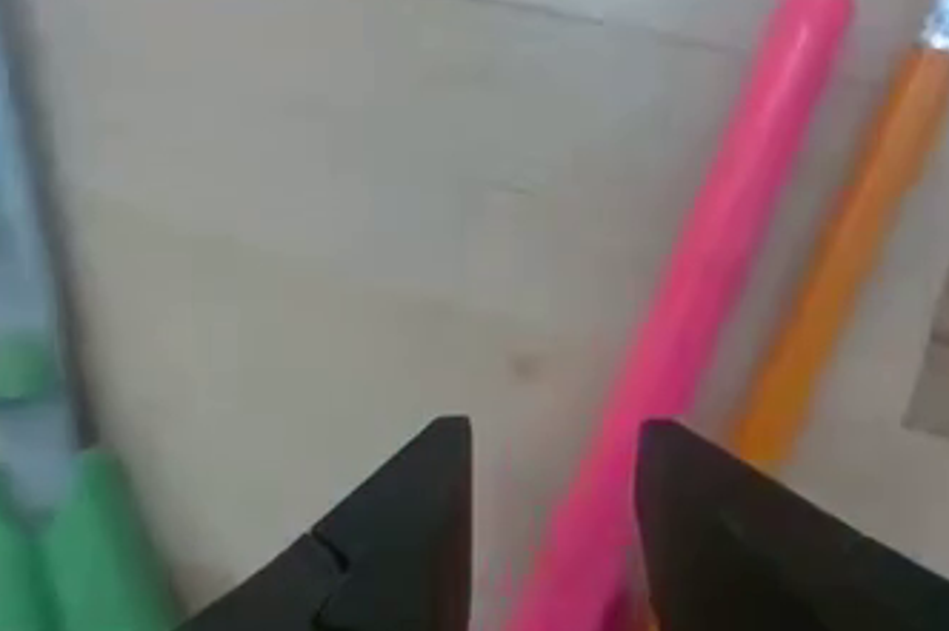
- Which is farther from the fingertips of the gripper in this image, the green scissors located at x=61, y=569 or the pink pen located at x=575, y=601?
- The green scissors
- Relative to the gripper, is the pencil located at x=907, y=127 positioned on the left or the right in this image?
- Right
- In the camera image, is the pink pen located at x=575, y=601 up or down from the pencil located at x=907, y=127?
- Down
